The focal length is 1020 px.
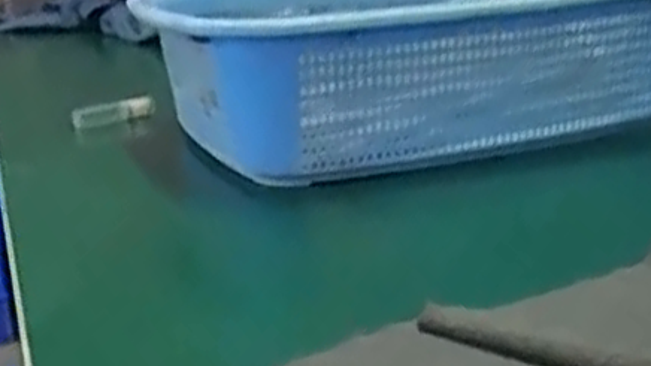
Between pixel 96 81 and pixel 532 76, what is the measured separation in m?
0.684

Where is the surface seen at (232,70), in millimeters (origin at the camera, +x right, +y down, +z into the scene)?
(-47, -56, 514)

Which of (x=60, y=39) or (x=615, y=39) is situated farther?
(x=60, y=39)

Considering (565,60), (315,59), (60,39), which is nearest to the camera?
(315,59)

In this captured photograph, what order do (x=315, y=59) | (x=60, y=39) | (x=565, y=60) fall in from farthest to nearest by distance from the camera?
(x=60, y=39), (x=565, y=60), (x=315, y=59)

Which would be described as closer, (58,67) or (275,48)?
(275,48)

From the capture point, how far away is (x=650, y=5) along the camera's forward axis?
1.782 ft

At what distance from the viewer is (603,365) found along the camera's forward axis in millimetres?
299

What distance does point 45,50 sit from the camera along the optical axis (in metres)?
1.151

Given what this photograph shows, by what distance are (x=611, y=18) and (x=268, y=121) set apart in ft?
0.651

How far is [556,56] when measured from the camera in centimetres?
54.4

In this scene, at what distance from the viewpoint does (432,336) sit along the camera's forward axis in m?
0.340

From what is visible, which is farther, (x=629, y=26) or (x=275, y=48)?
(x=629, y=26)

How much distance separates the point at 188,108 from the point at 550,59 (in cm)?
20.5

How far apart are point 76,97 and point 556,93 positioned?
71.2 cm

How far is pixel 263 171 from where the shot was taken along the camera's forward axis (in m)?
0.529

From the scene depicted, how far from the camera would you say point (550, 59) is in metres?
0.545

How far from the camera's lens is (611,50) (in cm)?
57.0

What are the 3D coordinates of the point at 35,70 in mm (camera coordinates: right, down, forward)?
(-326, -126, 1163)

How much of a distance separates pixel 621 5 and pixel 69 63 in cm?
73.4

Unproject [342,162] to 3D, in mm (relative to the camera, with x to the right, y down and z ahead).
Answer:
(9, -11, 520)

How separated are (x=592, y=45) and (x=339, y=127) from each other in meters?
0.156

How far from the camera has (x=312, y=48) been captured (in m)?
0.481
